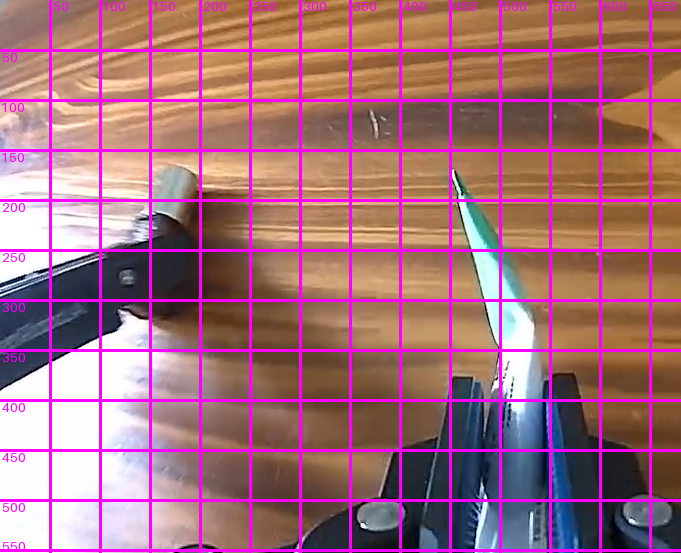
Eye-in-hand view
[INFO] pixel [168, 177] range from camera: 241 mm.
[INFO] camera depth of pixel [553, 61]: 211 mm.
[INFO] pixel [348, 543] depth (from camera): 71 mm.
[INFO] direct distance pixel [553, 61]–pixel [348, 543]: 196 mm.
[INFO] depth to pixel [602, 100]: 194 mm.
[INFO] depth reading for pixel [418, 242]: 200 mm.
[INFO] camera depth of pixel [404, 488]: 85 mm.
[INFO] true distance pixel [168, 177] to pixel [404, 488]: 188 mm.
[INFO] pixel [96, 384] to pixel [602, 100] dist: 222 mm.
